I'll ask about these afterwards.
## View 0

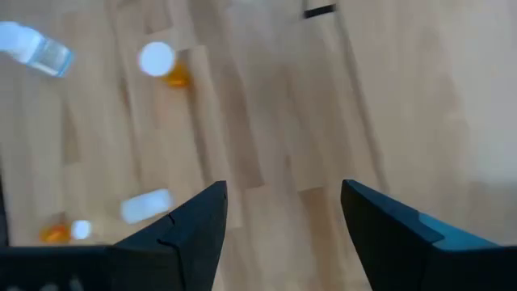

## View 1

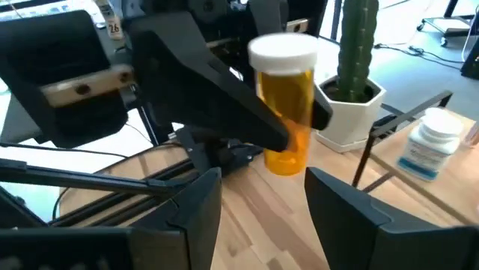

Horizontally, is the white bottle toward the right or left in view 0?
left
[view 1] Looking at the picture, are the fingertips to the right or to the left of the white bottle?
left
